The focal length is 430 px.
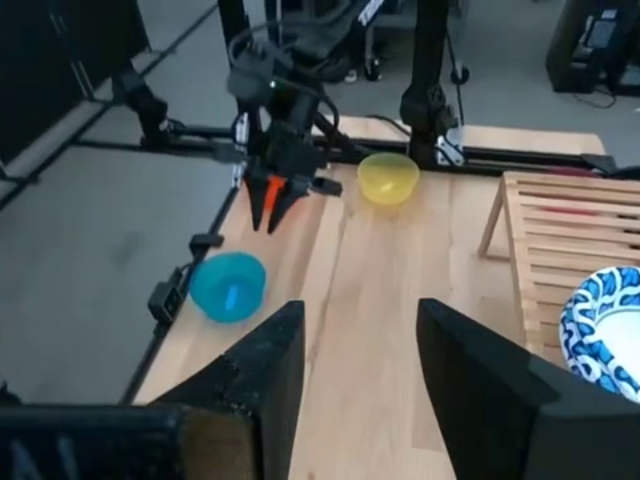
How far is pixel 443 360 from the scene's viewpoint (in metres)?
0.087

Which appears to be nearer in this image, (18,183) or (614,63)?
(18,183)

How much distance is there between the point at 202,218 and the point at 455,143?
138.3 centimetres

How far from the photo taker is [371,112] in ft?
8.344

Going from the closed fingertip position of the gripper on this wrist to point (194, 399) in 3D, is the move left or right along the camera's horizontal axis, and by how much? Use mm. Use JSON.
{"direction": "left", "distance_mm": 27}

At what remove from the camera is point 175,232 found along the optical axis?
192.7 cm

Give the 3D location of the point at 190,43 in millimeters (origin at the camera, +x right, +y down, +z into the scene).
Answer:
(-1014, -1533, 3332)

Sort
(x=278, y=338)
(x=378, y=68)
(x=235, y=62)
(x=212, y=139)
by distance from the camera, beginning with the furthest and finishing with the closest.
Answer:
(x=378, y=68) → (x=212, y=139) → (x=235, y=62) → (x=278, y=338)

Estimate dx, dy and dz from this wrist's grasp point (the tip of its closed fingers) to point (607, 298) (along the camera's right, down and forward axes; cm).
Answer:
(26.5, 3.7, 30.0)

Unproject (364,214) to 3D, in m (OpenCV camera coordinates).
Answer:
(0.083, -0.048, 0.798)

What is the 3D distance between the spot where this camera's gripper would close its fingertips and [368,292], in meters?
0.575

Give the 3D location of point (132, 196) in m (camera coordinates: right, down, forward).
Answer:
(-0.926, -0.214, 2.112)

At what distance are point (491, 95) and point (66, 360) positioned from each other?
2.641m

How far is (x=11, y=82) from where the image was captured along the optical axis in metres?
2.267

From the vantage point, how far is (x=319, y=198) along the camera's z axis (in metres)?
0.835

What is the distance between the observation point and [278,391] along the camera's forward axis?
7.0 cm

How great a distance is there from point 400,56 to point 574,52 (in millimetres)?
1075

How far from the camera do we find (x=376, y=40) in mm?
2857

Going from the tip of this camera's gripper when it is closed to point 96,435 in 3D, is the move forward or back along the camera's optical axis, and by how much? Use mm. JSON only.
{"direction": "back", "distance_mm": 75}

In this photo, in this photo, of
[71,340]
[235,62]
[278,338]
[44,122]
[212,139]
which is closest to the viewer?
[278,338]

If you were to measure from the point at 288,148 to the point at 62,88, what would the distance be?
2.683m

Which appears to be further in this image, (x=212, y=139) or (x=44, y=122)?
(x=44, y=122)

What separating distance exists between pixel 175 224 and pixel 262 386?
201.7cm

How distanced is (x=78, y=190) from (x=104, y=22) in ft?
4.656

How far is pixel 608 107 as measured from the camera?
251.5 centimetres

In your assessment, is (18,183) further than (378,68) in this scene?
No

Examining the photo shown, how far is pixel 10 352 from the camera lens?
1.535 meters
